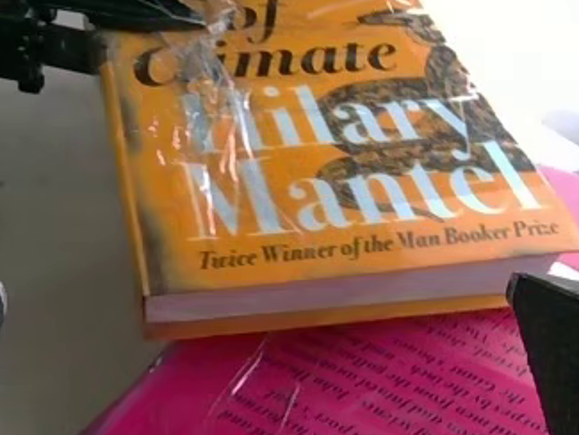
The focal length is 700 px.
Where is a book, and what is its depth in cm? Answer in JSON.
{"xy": [319, 170], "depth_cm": 24.6}
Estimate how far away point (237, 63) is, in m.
0.287
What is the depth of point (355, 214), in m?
0.231
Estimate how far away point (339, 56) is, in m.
0.291
